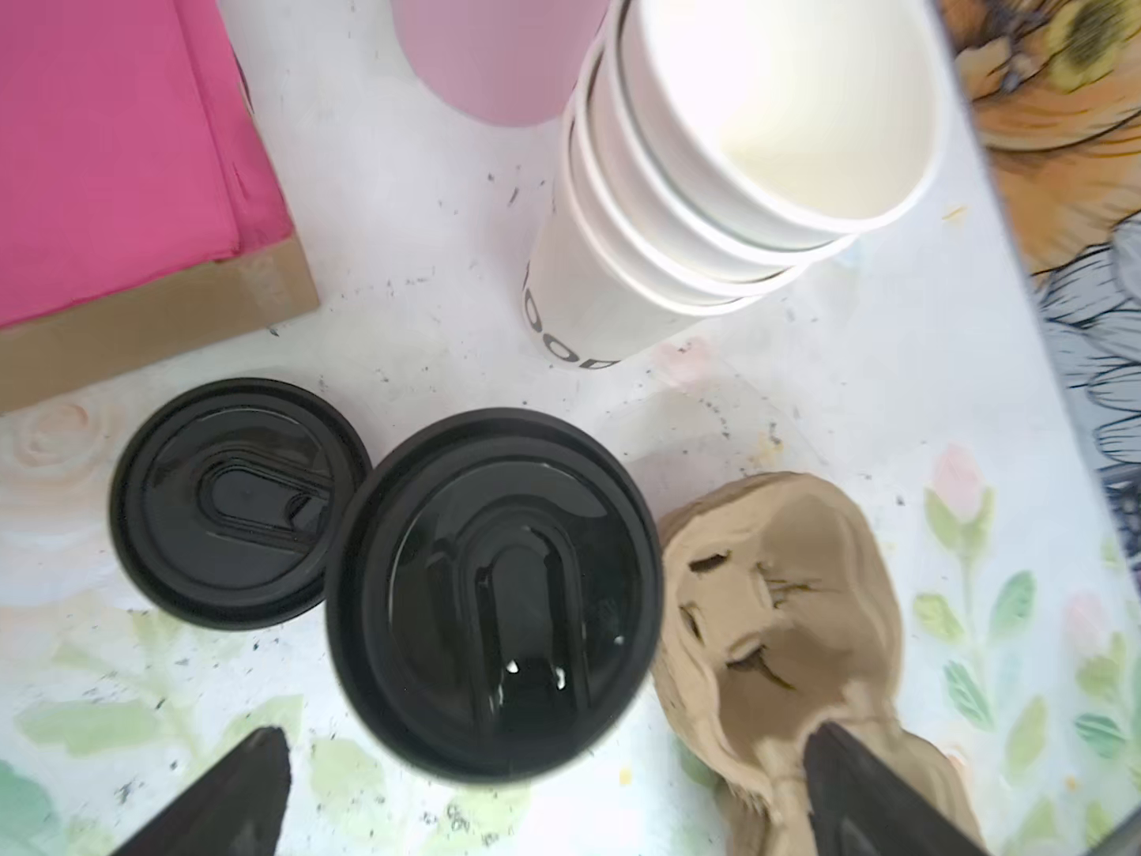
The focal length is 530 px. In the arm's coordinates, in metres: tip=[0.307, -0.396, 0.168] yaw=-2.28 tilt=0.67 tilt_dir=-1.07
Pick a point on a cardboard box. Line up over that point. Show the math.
Cardboard box: pixel (58, 371)
Spot straight below the gripper: (513, 703)
Error right in the picture ≈ -0.151 m
Error up in the picture ≈ 0.094 m
Picture right, in the arm's axes = (cos(yaw), sin(yaw)) = (cos(-2.28), sin(-2.28)) = (-0.651, -0.759)
Picture up, in the arm's axes = (-sin(yaw), cos(yaw)) = (0.759, -0.651)
Move = error right * picture right + error up * picture up = -0.151 * (-0.651, -0.759) + 0.094 * (0.759, -0.651) = (0.170, 0.053) m
New position = tip + move = (0.307, -0.396) + (0.170, 0.053) = (0.477, -0.343) m
Length of the move = sqrt(0.170^2 + 0.053^2) = 0.178 m
Lined up before the move (within 0.02 m)? 0.178 >= 0.02, so no
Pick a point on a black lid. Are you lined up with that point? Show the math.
Black lid: pixel (491, 592)
Spot straight below the gripper: (513, 703)
Error right in the picture ≈ -0.005 m
Error up in the picture ≈ 0.025 m
Picture right, in the arm's axes = (cos(yaw), sin(yaw)) = (cos(-2.28), sin(-2.28)) = (-0.651, -0.759)
Picture up, in the arm's axes = (-sin(yaw), cos(yaw)) = (0.759, -0.651)
Move = error right * picture right + error up * picture up = -0.005 * (-0.651, -0.759) + 0.025 * (0.759, -0.651) = (0.022, -0.012) m
New position = tip + move = (0.307, -0.396) + (0.022, -0.012) = (0.329, -0.408) m
Length of the move = sqrt(0.022^2 + (-0.012)^2) = 0.025 m
Lined up (within 0.02 m)? 0.025 >= 0.02, so no
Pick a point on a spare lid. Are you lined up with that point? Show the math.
Spare lid: pixel (236, 502)
Spot straight below the gripper: (513, 703)
Error right in the picture ≈ -0.085 m
Error up in the picture ≈ 0.050 m
Picture right, in the arm's axes = (cos(yaw), sin(yaw)) = (cos(-2.28), sin(-2.28)) = (-0.651, -0.759)
Picture up, in the arm's axes = (-sin(yaw), cos(yaw)) = (0.759, -0.651)
Move = error right * picture right + error up * picture up = -0.085 * (-0.651, -0.759) + 0.050 * (0.759, -0.651) = (0.093, 0.032) m
New position = tip + move = (0.307, -0.396) + (0.093, 0.032) = (0.400, -0.364) m
Length of the move = sqrt(0.093^2 + 0.032^2) = 0.098 m
Lined up (within 0.02 m)? 0.098 >= 0.02, so no
